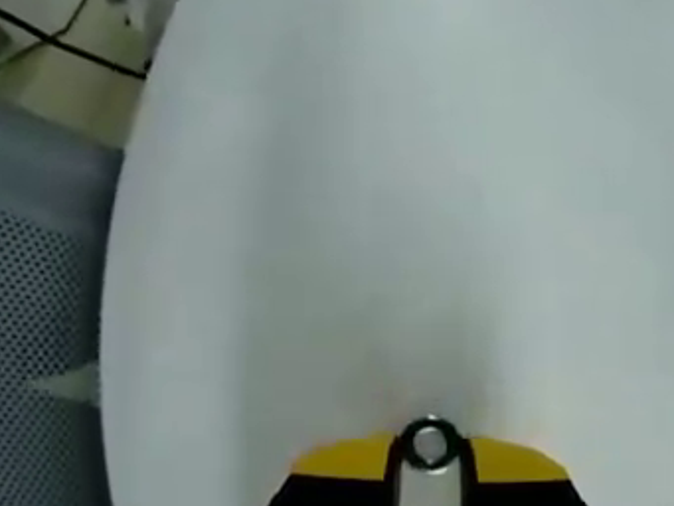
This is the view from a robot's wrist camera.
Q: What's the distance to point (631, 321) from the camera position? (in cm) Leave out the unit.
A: 11.6
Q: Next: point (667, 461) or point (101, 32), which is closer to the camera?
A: point (667, 461)
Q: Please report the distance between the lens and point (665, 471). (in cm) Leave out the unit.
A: 9.8
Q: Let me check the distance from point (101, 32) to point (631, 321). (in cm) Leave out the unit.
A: 177.4
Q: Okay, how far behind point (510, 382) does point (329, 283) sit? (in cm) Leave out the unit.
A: 2.1
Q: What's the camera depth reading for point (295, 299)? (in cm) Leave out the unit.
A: 14.3
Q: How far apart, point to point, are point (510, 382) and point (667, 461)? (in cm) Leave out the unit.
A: 6.9
